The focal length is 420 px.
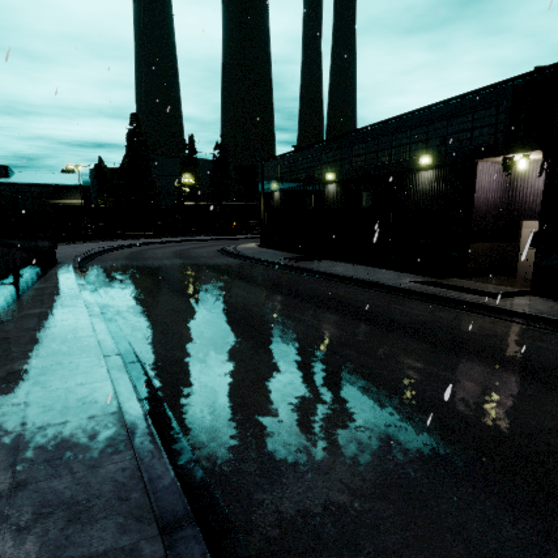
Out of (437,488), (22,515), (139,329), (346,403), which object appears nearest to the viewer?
(22,515)

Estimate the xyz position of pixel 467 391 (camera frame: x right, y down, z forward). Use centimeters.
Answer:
(344, 207, 743)

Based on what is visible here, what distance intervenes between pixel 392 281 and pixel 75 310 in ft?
42.4

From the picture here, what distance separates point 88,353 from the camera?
29.1ft

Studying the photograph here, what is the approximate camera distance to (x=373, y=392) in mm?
7398

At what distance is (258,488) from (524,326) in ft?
34.4

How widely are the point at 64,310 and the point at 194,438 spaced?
9155mm

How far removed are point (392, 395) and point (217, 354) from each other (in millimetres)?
4148

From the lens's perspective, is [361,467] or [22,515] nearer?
[22,515]

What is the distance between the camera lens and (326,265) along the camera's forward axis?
25.2 metres

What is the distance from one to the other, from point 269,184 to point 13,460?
3523cm

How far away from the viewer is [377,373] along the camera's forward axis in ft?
27.4

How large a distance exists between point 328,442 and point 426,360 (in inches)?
170

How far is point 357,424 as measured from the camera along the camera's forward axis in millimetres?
6240

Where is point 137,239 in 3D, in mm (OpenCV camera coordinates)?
(-18908, -5032, 57154)

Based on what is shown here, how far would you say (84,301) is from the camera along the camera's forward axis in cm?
1446

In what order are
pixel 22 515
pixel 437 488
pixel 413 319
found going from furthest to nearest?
pixel 413 319 → pixel 437 488 → pixel 22 515

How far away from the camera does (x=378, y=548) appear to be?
3.80 metres

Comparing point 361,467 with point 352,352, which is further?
point 352,352

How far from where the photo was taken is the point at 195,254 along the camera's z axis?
3633cm

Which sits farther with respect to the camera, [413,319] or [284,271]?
[284,271]

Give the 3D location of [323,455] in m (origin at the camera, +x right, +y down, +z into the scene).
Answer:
(0.59, 2.36, 5.39)

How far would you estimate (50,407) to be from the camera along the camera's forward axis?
6317mm
